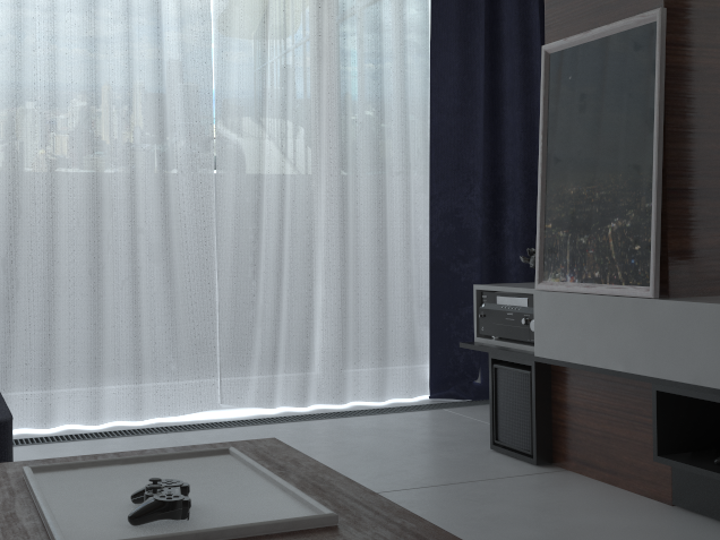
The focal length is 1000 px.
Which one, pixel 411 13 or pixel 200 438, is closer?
pixel 200 438

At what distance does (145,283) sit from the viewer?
3641 mm

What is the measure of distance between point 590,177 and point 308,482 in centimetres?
161

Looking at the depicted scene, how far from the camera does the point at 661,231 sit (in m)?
2.47

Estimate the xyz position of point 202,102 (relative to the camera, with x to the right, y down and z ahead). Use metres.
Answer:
(-0.59, -0.63, 3.69)

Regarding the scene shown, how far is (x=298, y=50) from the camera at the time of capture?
153 inches

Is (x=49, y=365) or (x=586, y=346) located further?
(x=49, y=365)

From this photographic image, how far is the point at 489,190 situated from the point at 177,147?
1349 mm

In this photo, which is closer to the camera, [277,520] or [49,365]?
[277,520]

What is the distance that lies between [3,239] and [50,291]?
24 centimetres

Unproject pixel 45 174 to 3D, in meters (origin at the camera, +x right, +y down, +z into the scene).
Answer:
(-1.10, -0.33, 3.46)

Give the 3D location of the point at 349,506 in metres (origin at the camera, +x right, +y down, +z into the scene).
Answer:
(-0.01, 0.28, 1.20)

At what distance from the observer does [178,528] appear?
3.60ft

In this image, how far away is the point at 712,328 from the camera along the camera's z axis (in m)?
2.25

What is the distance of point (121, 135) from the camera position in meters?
3.58

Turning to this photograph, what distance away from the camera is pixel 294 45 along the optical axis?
388 centimetres

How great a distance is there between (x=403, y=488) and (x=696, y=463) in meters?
0.74

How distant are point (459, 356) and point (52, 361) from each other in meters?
1.62

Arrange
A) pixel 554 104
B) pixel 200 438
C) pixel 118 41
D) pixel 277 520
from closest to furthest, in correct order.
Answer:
pixel 277 520, pixel 554 104, pixel 200 438, pixel 118 41

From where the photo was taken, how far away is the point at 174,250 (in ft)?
12.0

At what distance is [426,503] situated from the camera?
98.9 inches

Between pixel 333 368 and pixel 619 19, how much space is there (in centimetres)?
186

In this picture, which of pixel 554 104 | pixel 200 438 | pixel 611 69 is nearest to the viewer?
pixel 611 69
